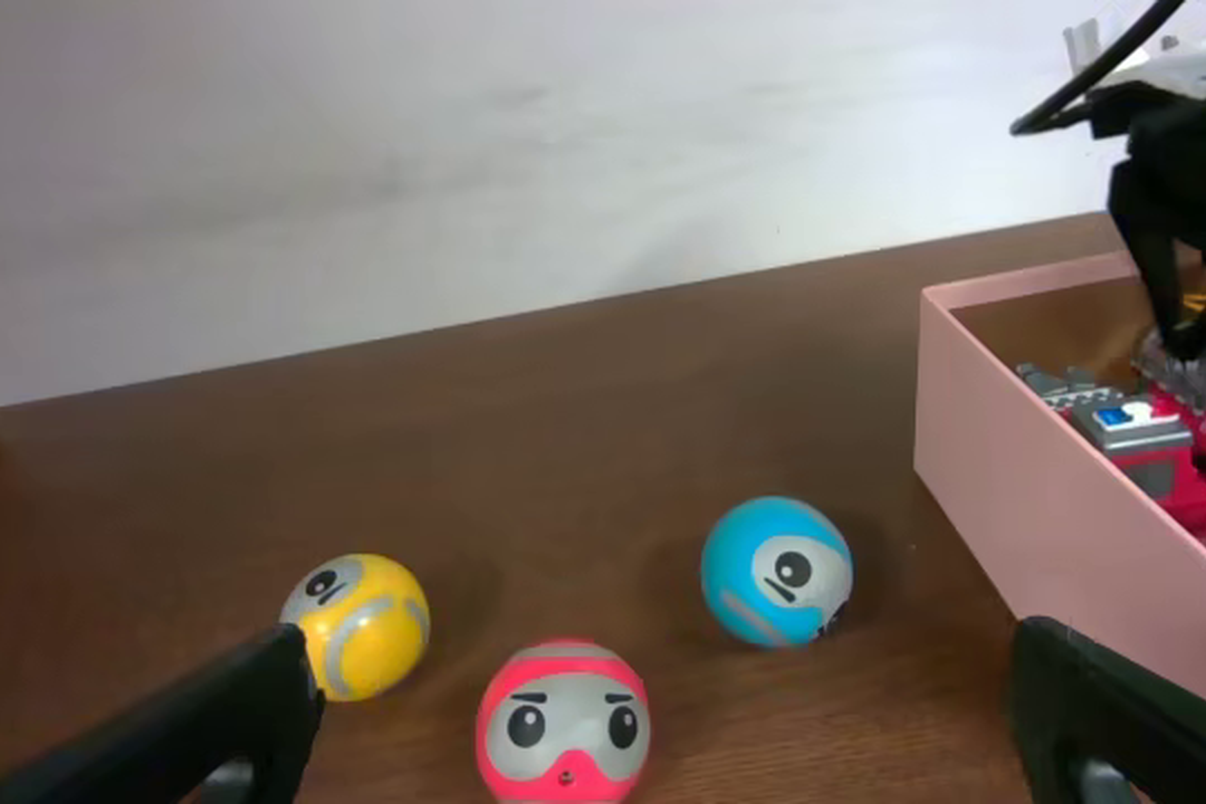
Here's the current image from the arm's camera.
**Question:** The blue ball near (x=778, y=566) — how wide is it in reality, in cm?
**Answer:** 5.5 cm

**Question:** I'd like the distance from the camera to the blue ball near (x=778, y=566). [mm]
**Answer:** 263 mm

